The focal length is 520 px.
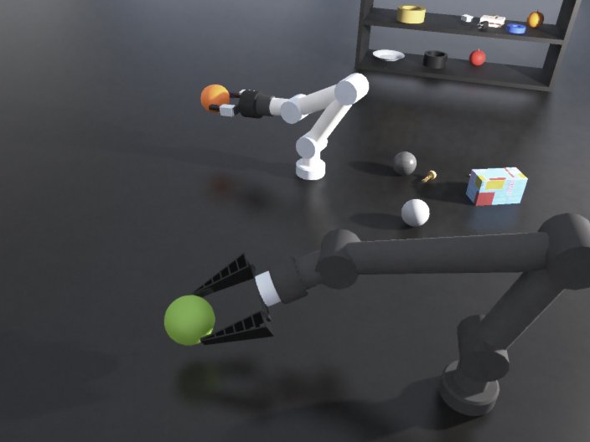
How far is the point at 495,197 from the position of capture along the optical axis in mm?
1354

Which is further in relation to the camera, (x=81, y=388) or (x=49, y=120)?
(x=49, y=120)

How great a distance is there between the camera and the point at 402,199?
1.377 meters

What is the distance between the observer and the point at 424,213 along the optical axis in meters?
1.233

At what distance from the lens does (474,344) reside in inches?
30.22

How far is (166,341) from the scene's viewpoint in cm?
94.5

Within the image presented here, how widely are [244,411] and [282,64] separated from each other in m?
1.763

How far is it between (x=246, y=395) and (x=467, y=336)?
14.44 inches

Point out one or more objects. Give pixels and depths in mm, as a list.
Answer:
- ball [404, 163]: 1443 mm
- box [496, 186]: 1333 mm

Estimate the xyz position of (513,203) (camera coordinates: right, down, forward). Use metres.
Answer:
(0.580, -0.048, 1.373)

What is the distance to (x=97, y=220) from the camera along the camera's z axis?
1259 mm

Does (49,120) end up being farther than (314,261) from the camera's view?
Yes

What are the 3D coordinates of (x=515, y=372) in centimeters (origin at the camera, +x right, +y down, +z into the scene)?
(38.9, 26.6, 90.4)

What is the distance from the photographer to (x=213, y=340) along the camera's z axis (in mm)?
843

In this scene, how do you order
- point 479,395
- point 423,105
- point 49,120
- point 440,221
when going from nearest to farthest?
point 479,395, point 440,221, point 49,120, point 423,105

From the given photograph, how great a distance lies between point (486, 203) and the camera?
4.458ft

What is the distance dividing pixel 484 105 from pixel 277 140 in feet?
2.758

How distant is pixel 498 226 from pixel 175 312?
0.836 metres
